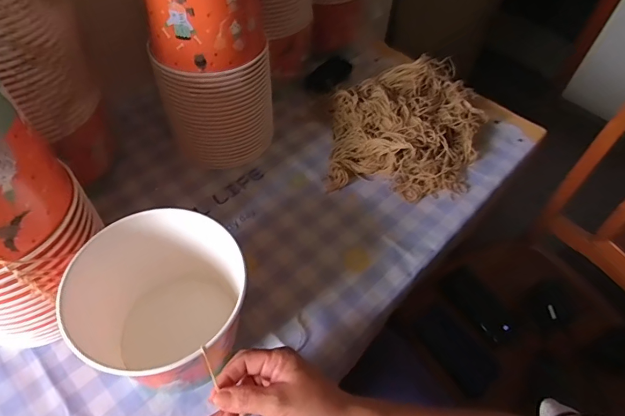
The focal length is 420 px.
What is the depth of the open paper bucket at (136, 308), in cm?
44.4
